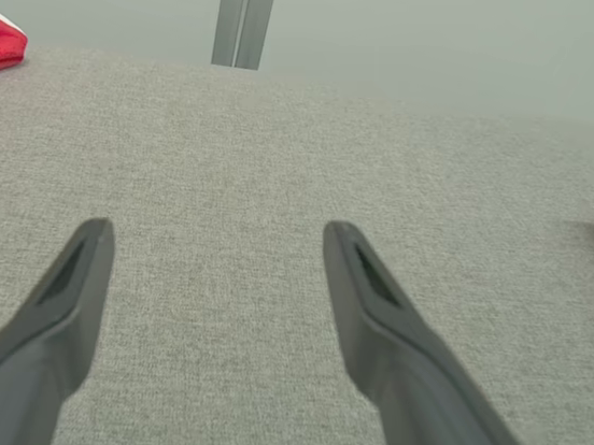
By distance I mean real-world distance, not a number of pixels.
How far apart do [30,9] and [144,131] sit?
1.696ft

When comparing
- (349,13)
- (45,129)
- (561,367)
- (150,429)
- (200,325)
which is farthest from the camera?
(349,13)

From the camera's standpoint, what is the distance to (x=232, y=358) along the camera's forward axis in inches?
8.33

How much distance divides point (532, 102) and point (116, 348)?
2.986 feet

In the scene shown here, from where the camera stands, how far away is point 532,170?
1.341 feet

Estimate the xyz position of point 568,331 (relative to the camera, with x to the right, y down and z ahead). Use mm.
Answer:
(128, 52, 276)

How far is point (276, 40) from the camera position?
79.0 centimetres

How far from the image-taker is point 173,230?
25.7cm

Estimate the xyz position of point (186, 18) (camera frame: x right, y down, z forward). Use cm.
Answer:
(-15.9, -29.8, 74.0)

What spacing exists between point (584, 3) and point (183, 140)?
78.4 cm

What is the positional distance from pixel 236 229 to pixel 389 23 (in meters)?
0.644

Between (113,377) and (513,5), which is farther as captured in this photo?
(513,5)

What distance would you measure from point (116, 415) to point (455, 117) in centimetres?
38.8

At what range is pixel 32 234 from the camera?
0.230 metres

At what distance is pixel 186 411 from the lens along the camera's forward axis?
0.624 ft

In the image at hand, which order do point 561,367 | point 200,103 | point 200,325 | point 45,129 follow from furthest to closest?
1. point 200,103
2. point 45,129
3. point 561,367
4. point 200,325

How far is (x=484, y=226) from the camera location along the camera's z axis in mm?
329

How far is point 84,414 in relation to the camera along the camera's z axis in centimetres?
17.8

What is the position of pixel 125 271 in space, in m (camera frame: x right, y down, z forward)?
(-0.077, 0.022, 0.228)

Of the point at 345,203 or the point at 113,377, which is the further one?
the point at 345,203

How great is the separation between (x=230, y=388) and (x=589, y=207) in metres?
0.290

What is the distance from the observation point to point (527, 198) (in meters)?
0.369

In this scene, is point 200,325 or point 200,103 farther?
point 200,103
